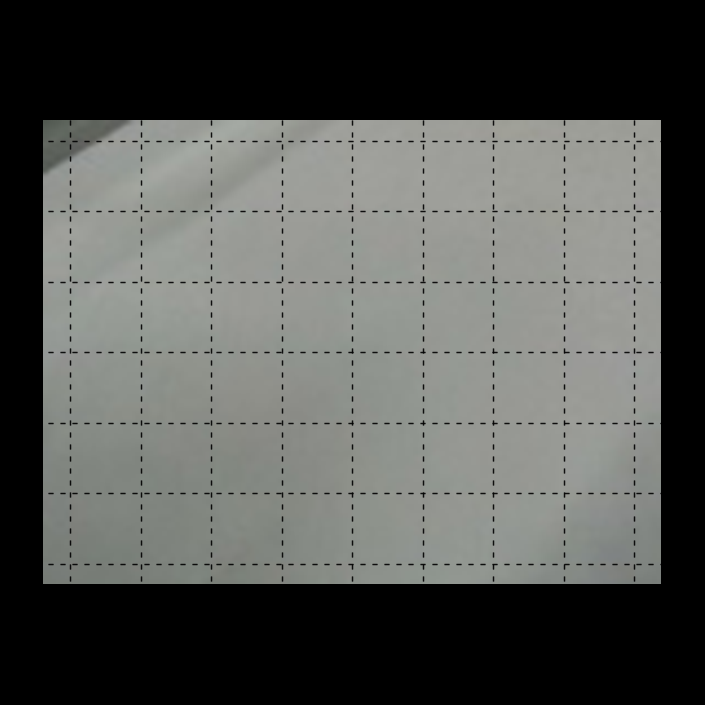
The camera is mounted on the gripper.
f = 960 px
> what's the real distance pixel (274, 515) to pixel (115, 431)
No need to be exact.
3 centimetres
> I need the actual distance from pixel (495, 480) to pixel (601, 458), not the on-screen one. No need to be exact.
2 centimetres
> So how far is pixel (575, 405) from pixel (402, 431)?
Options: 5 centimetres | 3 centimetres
3 centimetres
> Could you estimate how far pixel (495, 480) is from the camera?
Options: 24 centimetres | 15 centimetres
15 centimetres
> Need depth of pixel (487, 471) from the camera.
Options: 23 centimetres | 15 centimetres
15 centimetres
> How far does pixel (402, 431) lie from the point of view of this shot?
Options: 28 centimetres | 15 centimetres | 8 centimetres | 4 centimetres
15 centimetres
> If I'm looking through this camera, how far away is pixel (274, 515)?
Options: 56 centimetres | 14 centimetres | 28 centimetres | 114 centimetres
14 centimetres
